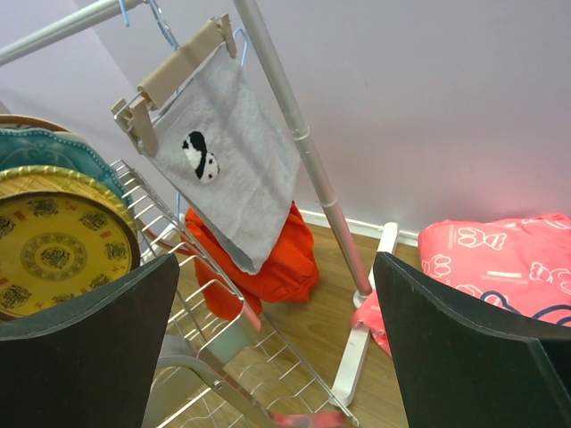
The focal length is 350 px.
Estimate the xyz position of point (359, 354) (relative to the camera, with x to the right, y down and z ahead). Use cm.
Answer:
(11.5, 22.2, 55.8)

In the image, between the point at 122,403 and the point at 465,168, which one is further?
the point at 465,168

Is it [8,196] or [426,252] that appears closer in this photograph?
[8,196]

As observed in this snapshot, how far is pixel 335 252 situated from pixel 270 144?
299 mm

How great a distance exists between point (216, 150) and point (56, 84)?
0.584 meters

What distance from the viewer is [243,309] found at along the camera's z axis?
0.244m

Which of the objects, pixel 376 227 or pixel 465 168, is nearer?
pixel 465 168

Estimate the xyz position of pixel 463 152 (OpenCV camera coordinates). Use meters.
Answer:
(0.275, -0.100, 0.545)

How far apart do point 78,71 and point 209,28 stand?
0.540 meters

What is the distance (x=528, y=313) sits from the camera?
0.469 m

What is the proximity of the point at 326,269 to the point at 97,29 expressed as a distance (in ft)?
2.556

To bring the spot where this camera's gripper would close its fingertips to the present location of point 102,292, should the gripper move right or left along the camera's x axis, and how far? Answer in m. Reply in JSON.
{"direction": "left", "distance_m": 0.048}

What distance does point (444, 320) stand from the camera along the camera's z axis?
0.082 m

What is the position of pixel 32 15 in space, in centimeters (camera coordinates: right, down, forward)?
(-54.4, -42.7, 73.9)

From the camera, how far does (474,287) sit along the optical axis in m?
0.507

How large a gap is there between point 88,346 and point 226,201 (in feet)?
1.236

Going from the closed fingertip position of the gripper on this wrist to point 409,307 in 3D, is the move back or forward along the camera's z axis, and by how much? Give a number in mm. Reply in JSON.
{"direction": "back", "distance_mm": 42}

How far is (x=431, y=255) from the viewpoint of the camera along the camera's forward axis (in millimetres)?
574

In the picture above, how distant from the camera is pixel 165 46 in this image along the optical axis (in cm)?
74.7

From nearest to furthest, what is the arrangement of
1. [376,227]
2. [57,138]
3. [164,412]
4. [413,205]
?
[164,412] < [57,138] < [413,205] < [376,227]

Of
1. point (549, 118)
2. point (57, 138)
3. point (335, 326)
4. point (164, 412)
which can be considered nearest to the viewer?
point (164, 412)

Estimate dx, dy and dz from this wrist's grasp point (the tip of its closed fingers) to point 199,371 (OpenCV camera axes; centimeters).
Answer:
(-4.8, 7.5, 6.4)

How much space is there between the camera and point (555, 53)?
0.396 m

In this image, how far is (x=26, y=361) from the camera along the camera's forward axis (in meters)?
0.064

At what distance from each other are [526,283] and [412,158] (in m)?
0.257

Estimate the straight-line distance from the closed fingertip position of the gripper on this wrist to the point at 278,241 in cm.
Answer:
41.7

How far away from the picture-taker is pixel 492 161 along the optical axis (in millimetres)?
529
